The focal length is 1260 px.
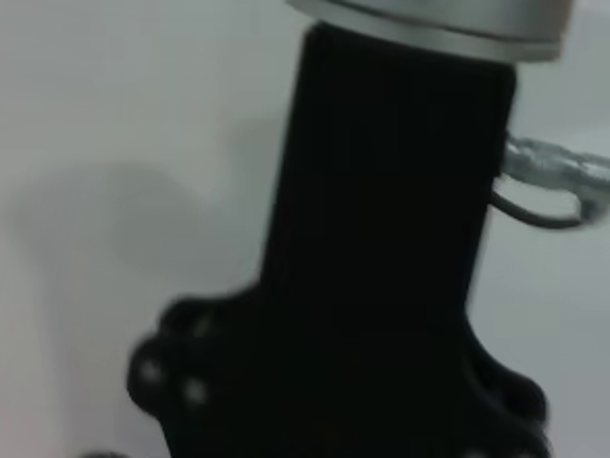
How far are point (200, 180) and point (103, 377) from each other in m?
0.10

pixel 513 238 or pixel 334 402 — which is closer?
pixel 334 402

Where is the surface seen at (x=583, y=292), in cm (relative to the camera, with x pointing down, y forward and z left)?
(2.2, 43.4, -9.6)

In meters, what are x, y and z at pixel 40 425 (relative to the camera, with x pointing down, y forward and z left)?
(0.055, 0.364, 0.074)

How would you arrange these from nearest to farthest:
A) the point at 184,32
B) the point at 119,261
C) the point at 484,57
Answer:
the point at 484,57, the point at 119,261, the point at 184,32

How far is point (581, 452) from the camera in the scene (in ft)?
1.24

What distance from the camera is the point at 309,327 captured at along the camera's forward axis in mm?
255

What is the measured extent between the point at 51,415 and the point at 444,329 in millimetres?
154

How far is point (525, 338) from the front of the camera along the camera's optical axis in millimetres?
413

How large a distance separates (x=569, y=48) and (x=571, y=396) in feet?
0.72

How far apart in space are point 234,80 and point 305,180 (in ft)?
0.89

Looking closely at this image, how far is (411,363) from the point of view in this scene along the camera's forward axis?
0.25 metres

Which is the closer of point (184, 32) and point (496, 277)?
point (496, 277)

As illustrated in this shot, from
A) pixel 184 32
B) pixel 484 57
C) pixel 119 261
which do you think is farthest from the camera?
pixel 184 32

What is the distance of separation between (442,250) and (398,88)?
0.110ft

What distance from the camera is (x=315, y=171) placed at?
25.0 centimetres

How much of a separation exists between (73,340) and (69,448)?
0.137 ft

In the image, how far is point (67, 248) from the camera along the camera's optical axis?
42.2cm

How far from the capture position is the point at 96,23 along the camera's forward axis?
1.758 feet

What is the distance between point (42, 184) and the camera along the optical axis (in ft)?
1.47

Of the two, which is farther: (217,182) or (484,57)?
(217,182)

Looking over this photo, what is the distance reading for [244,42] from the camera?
1.763ft

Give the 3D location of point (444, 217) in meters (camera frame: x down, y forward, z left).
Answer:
(-0.002, 0.250, -0.028)
